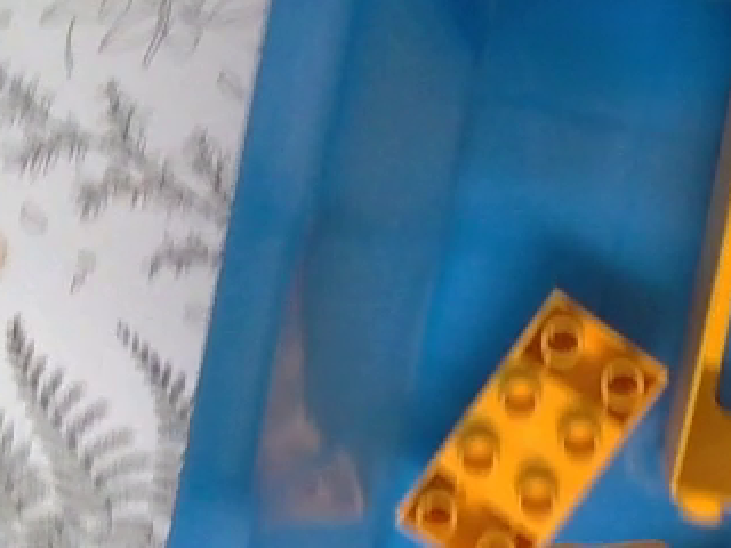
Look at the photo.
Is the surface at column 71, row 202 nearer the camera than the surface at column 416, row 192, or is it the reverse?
The surface at column 416, row 192

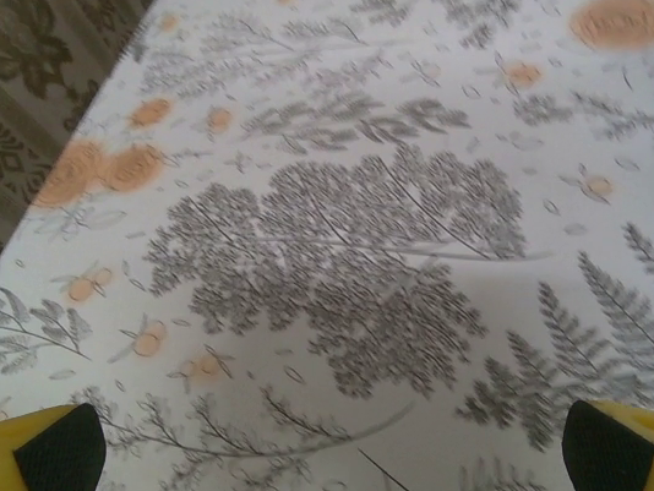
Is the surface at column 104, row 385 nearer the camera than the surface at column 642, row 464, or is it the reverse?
The surface at column 642, row 464

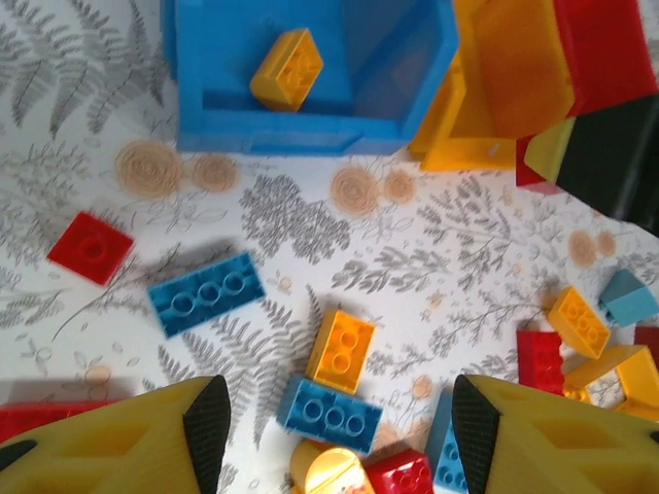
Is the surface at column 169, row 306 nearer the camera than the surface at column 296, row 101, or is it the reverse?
The surface at column 169, row 306

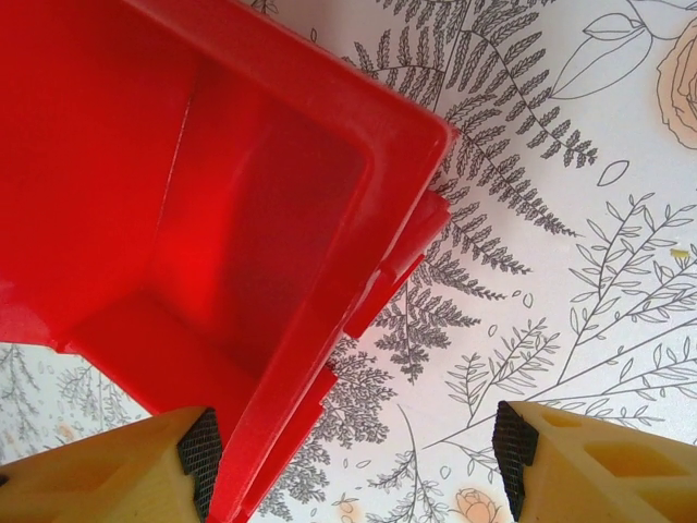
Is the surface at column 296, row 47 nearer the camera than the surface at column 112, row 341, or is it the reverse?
The surface at column 296, row 47

